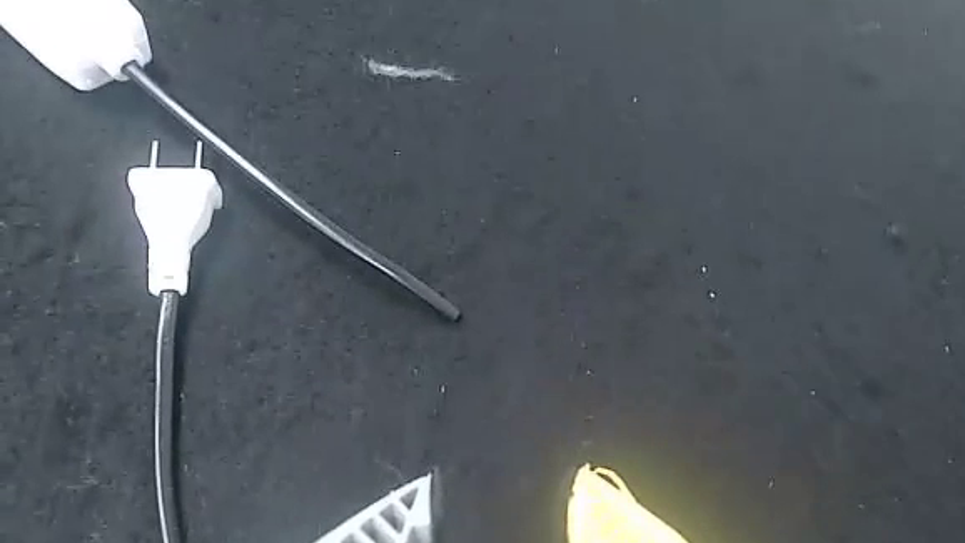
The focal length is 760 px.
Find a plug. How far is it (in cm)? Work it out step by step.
Pixel: (176, 199)
Endpoints: (141, 223), (219, 207)
Span in pixels = √((219 - 141)² + (223 - 207)²) = 80 px
True span ≈ 2.3 cm
Distance from the camera = focal length · true span / span in pixels = 760 · 2.3 / 80 = 21.8 cm
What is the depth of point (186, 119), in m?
0.242
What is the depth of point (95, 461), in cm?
19.2
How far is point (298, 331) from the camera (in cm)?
21.9
